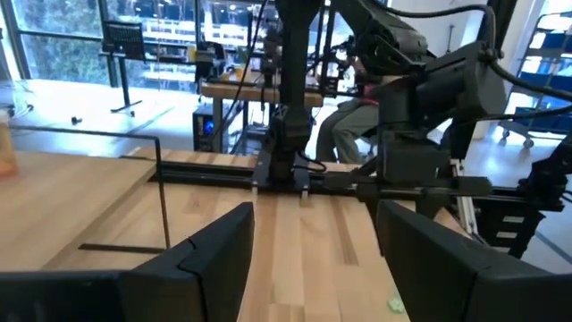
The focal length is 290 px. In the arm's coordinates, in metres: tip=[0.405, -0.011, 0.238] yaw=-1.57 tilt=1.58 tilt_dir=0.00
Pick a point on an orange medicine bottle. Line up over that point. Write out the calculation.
Orange medicine bottle: at (9, 166)
Spot straight below the gripper: below the image
Offset right in the image ≈ -0.307 m
Offset up in the image ≈ 0.192 m
Image right, in the arm's axes = (cos(yaw), sin(yaw)) = (cos(-1.57), sin(-1.57)) = (0.001, -1.000)
Image up, in the arm's axes = (-sin(yaw), cos(yaw)) = (1.000, 0.001)
Move = offset right · image right + offset up · image up = -0.307 · (0.001, -1.000) + 0.192 · (1.000, 0.001) = (0.192, 0.307) m
Target = tip + move = (0.405, -0.011) + (0.192, 0.307) = (0.597, 0.296) m
Distance to move = √(0.192² + 0.307²) = 0.362 m
Lined up to begin with (within 0.02 m)? 0.362 ≥ 0.02, so no
